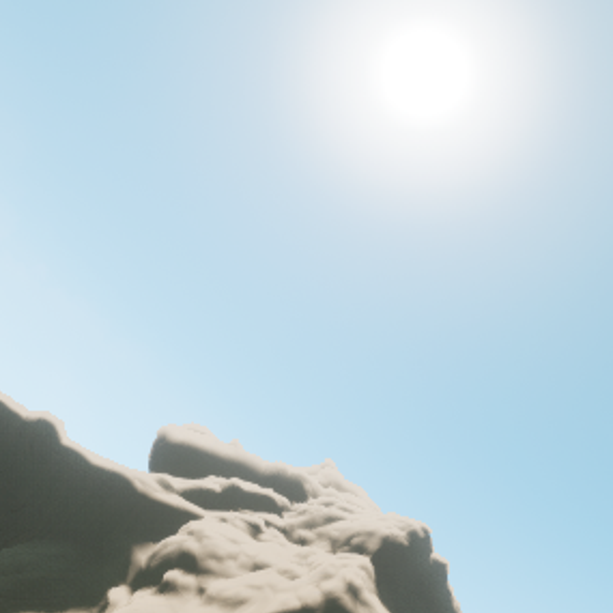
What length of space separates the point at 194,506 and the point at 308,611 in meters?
15.1

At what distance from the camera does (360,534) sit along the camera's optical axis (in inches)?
2060

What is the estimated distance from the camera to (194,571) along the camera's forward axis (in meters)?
42.4

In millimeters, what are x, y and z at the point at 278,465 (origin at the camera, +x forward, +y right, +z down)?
(66777, -2676, 16440)

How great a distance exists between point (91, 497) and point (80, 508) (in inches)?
40.0

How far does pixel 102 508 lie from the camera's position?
48.1 m

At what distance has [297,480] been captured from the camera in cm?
6499

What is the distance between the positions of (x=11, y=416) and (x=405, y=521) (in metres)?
31.8

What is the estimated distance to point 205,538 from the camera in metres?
45.4

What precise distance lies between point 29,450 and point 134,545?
11.8m

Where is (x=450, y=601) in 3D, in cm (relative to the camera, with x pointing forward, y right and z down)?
(6018, 1351, 2811)

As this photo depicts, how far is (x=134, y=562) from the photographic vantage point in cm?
4317

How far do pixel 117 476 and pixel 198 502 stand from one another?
7481mm

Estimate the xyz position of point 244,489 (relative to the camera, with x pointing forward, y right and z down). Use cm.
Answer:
(5762, -526, 1622)

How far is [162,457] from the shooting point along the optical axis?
70796 mm

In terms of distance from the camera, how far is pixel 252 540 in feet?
161

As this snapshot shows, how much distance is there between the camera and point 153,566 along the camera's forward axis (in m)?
42.4
